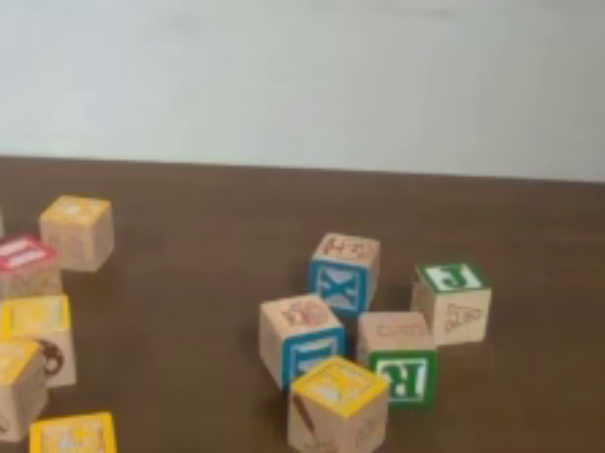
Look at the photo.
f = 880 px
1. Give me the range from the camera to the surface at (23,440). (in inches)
14.7
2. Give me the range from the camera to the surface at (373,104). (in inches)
24.7
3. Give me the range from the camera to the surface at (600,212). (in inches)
23.5
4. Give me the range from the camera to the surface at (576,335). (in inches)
18.0
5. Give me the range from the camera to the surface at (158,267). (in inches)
20.3
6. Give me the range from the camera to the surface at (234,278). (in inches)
19.9
